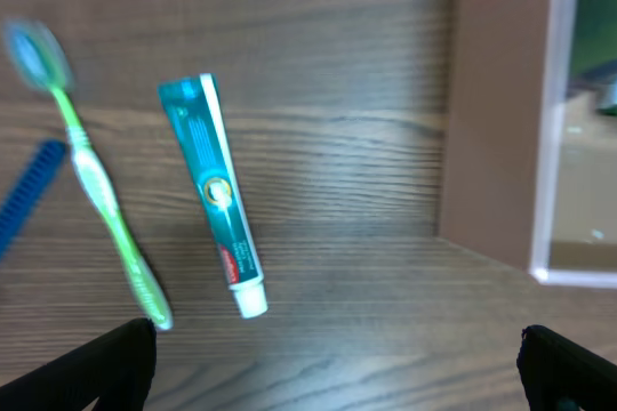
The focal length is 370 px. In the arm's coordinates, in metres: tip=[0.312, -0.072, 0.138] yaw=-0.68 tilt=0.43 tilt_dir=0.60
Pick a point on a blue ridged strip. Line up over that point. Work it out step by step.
Blue ridged strip: pixel (18, 211)
Spot straight below the gripper: (309, 248)
Gap right in the image: about -0.165 m
Gap up in the image: about 0.023 m
Image right, in the arm's axes = (cos(yaw), sin(yaw)) = (cos(-0.68), sin(-0.68)) = (0.778, -0.629)
Image up, in the arm's axes = (-sin(yaw), cos(yaw)) = (0.629, 0.778)
Move = gap right * image right + gap up * image up = -0.165 * (0.778, -0.629) + 0.023 * (0.629, 0.778) = (-0.114, 0.122) m
Target = tip + move = (0.312, -0.072) + (-0.114, 0.122) = (0.198, 0.050) m
Distance to move = sqrt((-0.114)^2 + 0.122^2) = 0.167 m
Lined up before moving (within 0.02 m)? 0.167 >= 0.02, so no
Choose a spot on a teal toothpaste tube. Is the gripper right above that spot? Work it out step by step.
Teal toothpaste tube: pixel (217, 187)
Spot straight below the gripper: (309, 248)
Gap right in the image: about -0.053 m
Gap up in the image: about 0.039 m
Image right, in the arm's axes = (cos(yaw), sin(yaw)) = (cos(-0.68), sin(-0.68)) = (0.778, -0.629)
Image up, in the arm's axes = (-sin(yaw), cos(yaw)) = (0.629, 0.778)
Move = gap right * image right + gap up * image up = -0.053 * (0.778, -0.629) + 0.039 * (0.629, 0.778) = (-0.017, 0.064) m
Target = tip + move = (0.312, -0.072) + (-0.017, 0.064) = (0.295, -0.008) m
Distance to move = sqrt((-0.017)^2 + 0.064^2) = 0.066 m
Lined up (within 0.02 m)? 0.066 >= 0.02, so no
